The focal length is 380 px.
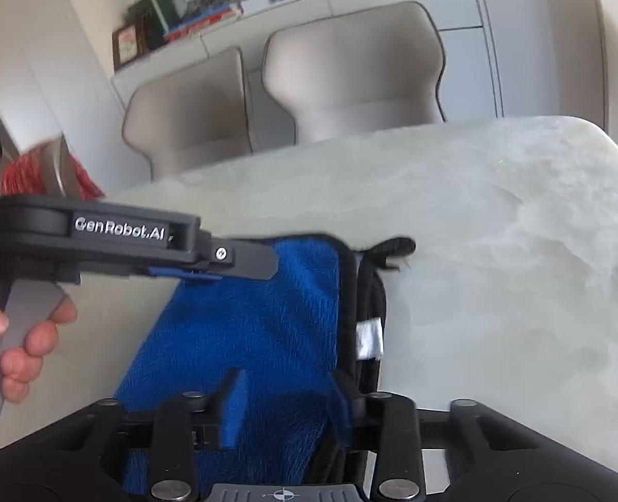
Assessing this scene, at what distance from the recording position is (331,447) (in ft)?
0.446

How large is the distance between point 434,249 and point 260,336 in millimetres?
129

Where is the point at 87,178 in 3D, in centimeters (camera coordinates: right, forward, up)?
(-75.9, 116.5, 27.0)

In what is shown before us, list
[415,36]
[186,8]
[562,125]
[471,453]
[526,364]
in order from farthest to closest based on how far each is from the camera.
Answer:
[186,8] > [415,36] > [562,125] > [526,364] > [471,453]

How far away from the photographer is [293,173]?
40.7 centimetres

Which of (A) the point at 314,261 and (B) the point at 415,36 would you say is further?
(B) the point at 415,36

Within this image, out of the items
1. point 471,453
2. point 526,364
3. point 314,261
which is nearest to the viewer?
point 471,453

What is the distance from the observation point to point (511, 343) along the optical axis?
0.174 metres

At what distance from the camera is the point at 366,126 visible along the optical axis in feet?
3.092

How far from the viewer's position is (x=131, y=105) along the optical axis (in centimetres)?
105.0

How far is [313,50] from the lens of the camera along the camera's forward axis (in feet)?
2.889

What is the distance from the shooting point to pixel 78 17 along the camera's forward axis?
40.68 inches

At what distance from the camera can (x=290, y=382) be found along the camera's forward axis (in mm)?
170

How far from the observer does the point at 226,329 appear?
0.211 metres

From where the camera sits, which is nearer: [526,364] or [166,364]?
[526,364]

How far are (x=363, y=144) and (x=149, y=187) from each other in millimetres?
322

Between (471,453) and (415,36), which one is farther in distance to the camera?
(415,36)

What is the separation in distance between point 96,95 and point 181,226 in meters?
1.465

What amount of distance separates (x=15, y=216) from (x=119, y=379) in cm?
17.2

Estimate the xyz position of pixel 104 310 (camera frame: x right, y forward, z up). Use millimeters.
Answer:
(-185, 311, -51)

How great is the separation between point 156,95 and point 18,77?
890 millimetres

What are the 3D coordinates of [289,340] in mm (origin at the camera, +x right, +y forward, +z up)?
(-10, 191, -45)
